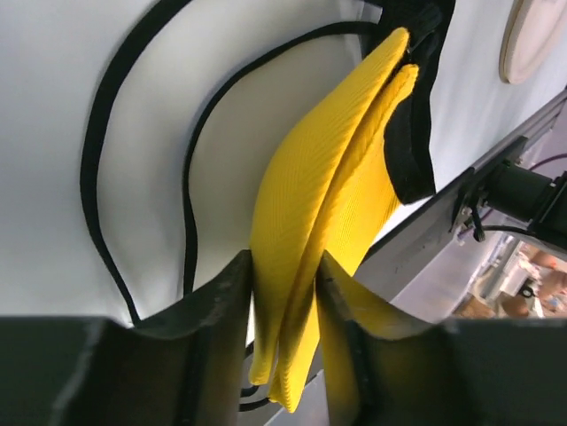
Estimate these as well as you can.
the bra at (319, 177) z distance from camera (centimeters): 11.8
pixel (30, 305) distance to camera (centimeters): 11.1
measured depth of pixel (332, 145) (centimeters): 11.8
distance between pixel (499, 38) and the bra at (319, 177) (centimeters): 26.2
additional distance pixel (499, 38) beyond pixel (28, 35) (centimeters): 19.7
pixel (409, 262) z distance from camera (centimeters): 39.0
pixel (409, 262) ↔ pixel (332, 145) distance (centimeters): 30.7
